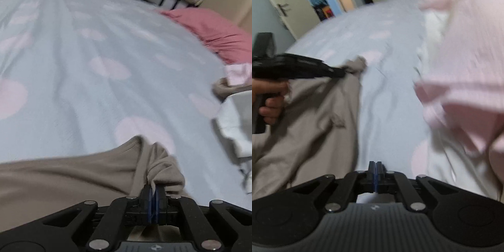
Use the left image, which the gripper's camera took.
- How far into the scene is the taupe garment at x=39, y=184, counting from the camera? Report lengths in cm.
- 13.4 cm.
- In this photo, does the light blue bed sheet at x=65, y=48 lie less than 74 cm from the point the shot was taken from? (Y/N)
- Y.
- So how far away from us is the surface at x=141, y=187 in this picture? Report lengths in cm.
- 15.7 cm.
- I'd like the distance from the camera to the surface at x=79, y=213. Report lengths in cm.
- 8.1 cm.
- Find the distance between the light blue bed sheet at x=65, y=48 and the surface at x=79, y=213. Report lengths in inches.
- 11.6 in.
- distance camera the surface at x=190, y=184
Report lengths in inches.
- 7.6 in.
